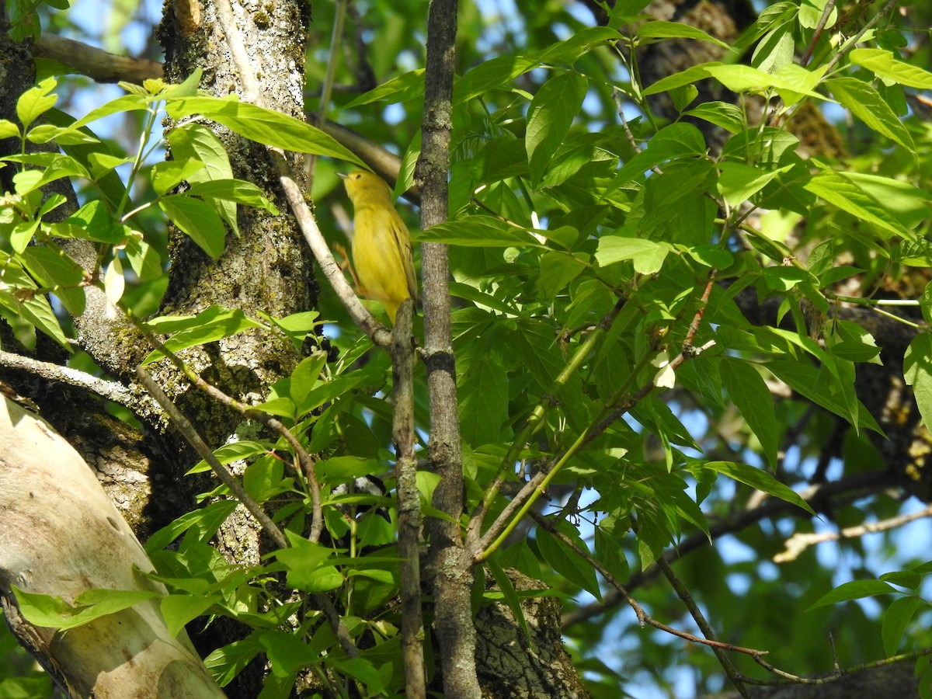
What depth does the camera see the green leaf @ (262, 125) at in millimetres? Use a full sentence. In this image, the depth of the green leaf @ (262, 125) is roughly 755 mm.
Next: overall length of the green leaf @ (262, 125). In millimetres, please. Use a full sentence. From one end to the other, the green leaf @ (262, 125) is roughly 113 mm.
